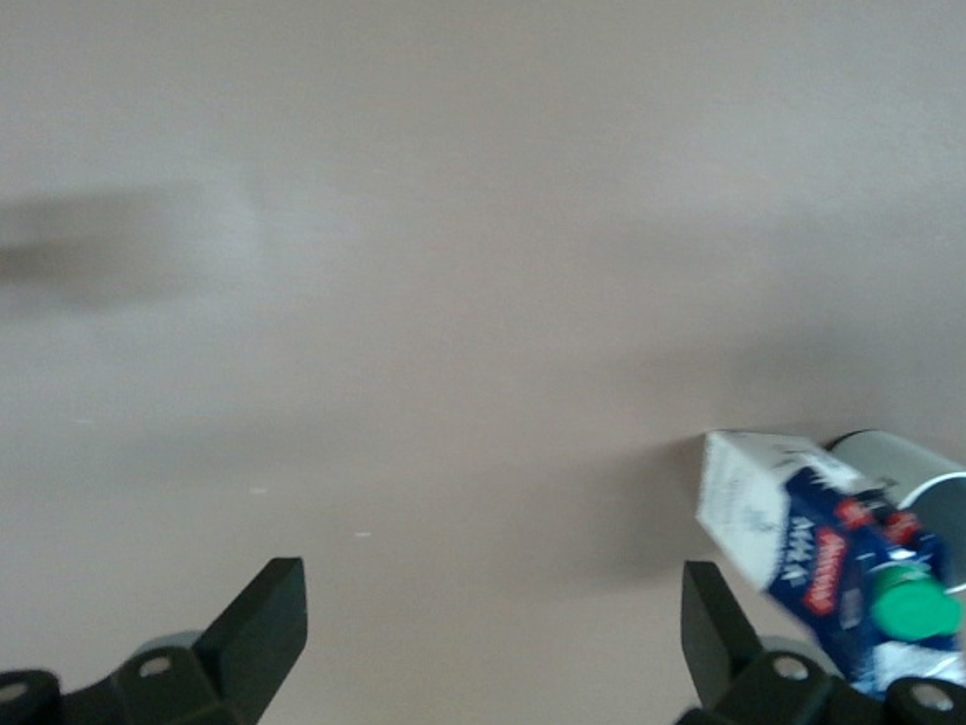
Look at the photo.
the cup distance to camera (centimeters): 44
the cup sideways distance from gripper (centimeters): 30 right
